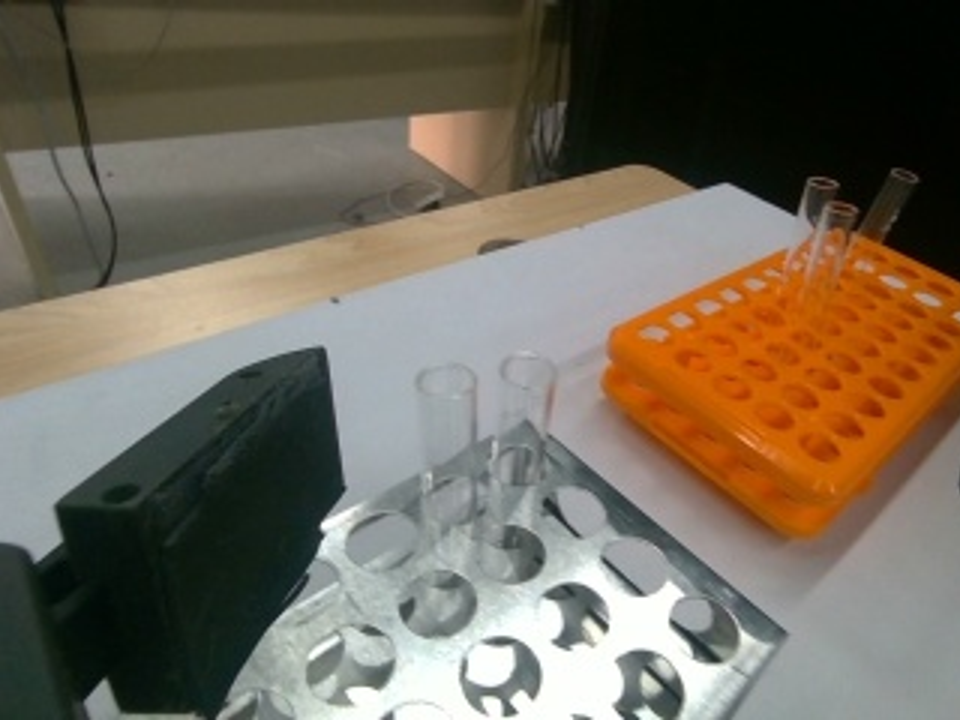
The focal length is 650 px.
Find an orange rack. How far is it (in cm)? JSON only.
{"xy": [781, 397], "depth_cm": 28.7}
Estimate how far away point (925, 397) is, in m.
0.31
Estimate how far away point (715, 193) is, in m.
0.59
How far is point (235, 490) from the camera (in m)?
0.07
